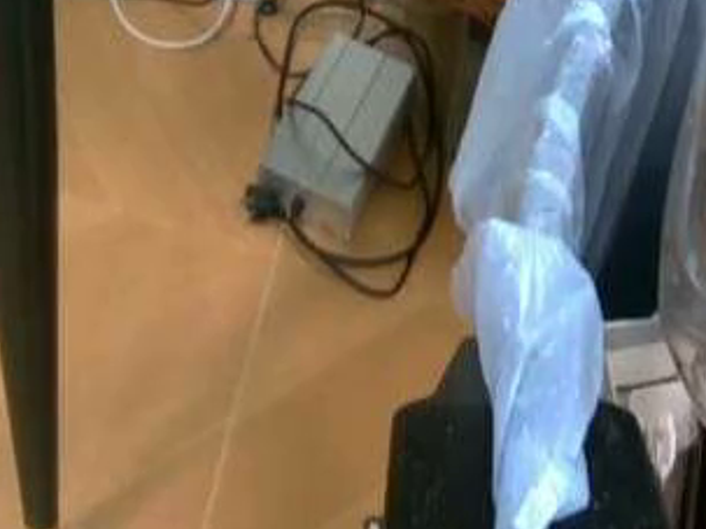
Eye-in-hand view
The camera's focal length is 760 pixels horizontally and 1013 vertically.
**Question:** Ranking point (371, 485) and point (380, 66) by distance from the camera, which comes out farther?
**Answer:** point (380, 66)

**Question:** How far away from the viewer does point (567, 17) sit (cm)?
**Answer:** approx. 12.0 cm

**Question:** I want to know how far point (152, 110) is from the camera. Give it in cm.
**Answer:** approx. 110.7 cm

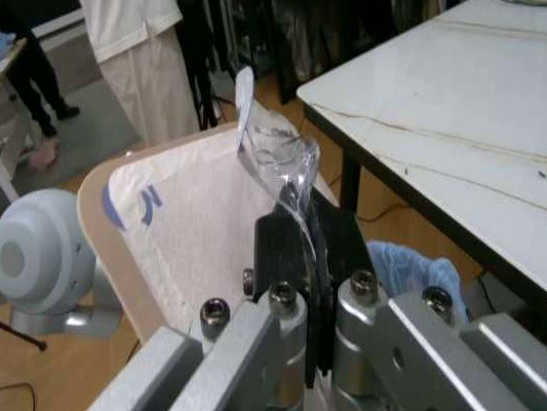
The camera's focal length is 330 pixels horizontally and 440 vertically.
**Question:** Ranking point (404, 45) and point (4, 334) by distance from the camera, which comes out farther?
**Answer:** point (4, 334)

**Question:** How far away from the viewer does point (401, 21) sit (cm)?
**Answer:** approx. 244.6 cm

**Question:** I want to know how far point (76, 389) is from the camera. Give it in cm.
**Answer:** approx. 134.1 cm

